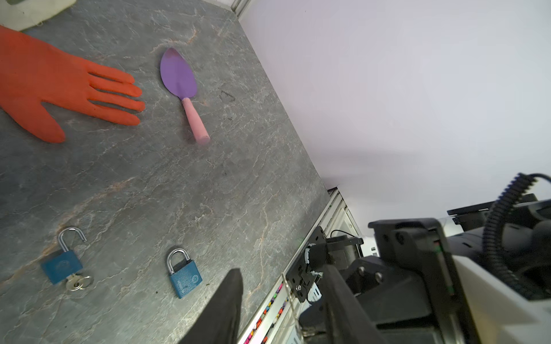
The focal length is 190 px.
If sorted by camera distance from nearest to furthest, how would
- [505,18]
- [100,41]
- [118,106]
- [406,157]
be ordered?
[118,106] → [100,41] → [505,18] → [406,157]

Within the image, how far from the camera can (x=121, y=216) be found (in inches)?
10.74

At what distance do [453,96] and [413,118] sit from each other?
0.310 feet

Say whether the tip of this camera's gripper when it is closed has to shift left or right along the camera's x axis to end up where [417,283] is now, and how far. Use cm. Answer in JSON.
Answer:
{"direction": "right", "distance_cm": 8.5}

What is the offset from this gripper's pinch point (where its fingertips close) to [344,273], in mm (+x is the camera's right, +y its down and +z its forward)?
(56, 32, 71)

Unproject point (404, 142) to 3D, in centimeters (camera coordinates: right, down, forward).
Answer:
(38.5, -7.8, 59.3)

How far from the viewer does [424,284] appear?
0.389ft

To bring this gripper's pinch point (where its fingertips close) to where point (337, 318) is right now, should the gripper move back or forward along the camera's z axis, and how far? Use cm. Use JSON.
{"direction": "back", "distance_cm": 2.1}

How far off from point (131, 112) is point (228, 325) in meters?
0.373

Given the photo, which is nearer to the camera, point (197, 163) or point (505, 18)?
point (197, 163)

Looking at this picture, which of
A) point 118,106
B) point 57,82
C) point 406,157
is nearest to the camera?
point 57,82

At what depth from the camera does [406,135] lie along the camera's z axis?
58.5 cm

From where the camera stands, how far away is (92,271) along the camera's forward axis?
23.7cm

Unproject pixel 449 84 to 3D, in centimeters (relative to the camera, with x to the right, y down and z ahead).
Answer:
(44.0, -20.6, 49.9)

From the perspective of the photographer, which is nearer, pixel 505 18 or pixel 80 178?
pixel 80 178

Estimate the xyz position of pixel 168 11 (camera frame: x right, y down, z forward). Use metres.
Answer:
(-0.265, -0.355, 0.463)

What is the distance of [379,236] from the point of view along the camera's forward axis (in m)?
0.166

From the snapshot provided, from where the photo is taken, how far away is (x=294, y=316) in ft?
1.359

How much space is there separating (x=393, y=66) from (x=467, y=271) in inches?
22.56

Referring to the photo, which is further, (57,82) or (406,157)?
(406,157)

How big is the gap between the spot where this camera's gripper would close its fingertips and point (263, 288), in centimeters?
34.5

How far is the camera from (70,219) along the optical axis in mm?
238

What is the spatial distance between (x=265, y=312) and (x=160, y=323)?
188 millimetres

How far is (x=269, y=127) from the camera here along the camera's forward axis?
1.920 feet

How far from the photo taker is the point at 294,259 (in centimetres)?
47.7

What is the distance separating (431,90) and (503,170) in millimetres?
267

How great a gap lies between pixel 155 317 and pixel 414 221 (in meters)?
0.330
